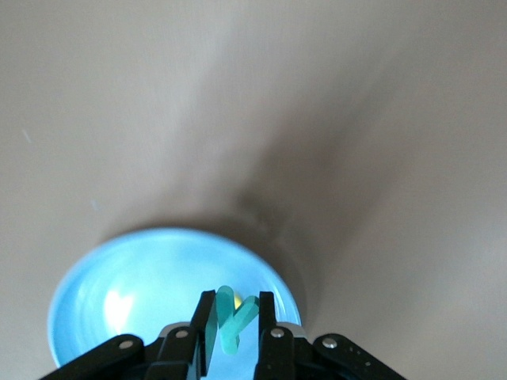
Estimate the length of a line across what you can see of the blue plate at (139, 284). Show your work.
True size ≈ 17.0 cm
Edges: (51, 306), (272, 268)
Size in pixels = √((272 - 51)² + (306 - 268)²) = 224 px
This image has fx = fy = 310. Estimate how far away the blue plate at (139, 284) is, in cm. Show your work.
Distance from the camera = focal length · true size / size in pixels = 310 · 17.0 / 224 = 23.5 cm
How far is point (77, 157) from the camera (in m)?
0.224
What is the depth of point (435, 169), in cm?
23.7
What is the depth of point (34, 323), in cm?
26.0
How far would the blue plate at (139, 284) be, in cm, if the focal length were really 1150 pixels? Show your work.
Distance from the camera = focal length · true size / size in pixels = 1150 · 17.0 / 224 = 87.3 cm
